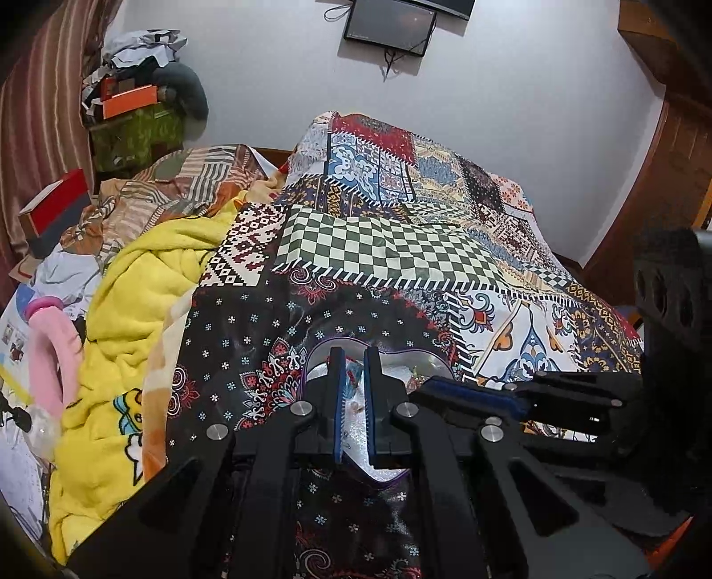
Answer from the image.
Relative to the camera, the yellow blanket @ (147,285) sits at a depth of 24.7 centimetres.
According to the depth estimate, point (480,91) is 108.3 centimetres from the camera.
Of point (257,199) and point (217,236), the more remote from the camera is point (257,199).
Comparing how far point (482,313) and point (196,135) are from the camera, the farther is point (196,135).
